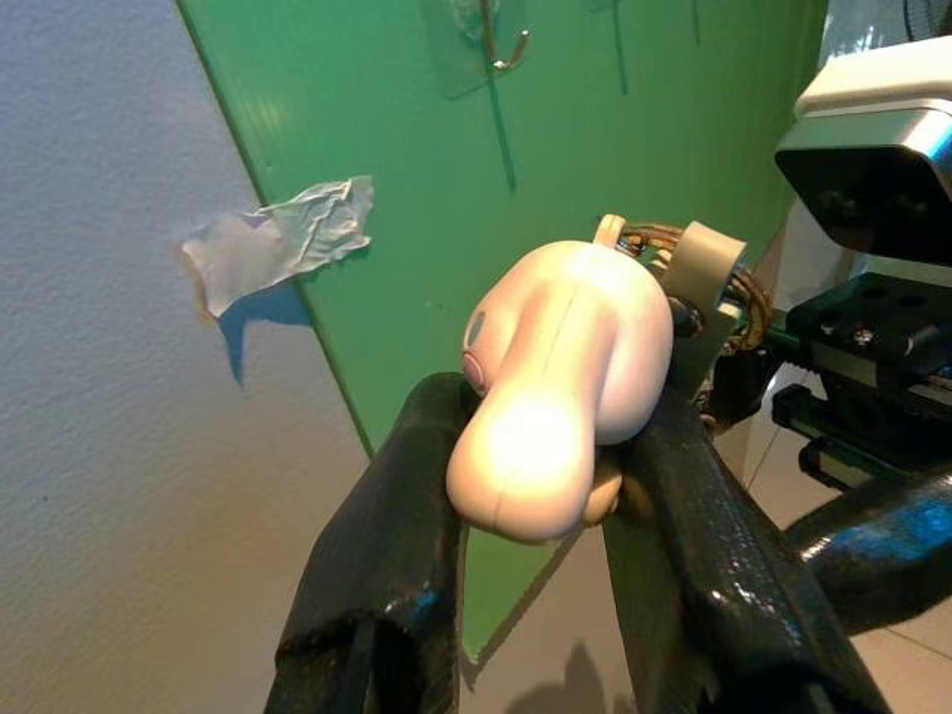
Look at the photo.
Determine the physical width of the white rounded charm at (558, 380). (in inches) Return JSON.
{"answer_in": 1.0}
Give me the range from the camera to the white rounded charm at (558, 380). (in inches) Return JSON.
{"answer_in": 2.7}
